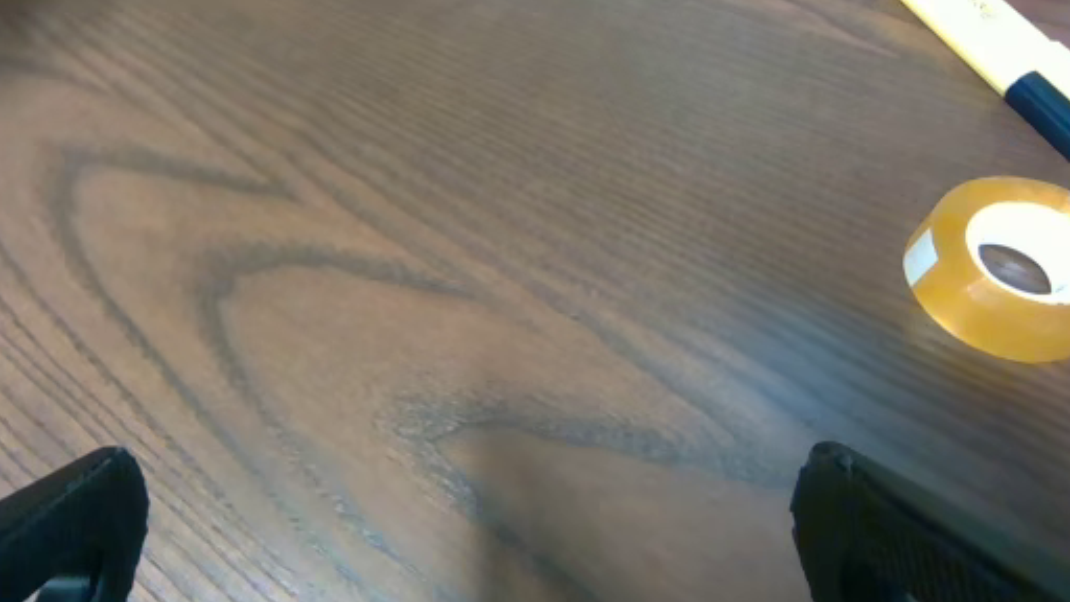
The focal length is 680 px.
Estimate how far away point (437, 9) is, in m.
0.31
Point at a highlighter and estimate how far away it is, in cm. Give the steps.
Position in the image: (1062, 97)
Opposite edges: (983, 77), (1029, 21)
Span in the image = sqrt((1029 - 983)**2 + (77 - 21)**2) = 72 px
True span ~ 2.7 cm
Depth = focal length * true span / span in the image = 680 * 2.7 / 72 = 25.5 cm
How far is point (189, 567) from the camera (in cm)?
18.8
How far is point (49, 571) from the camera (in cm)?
7.6
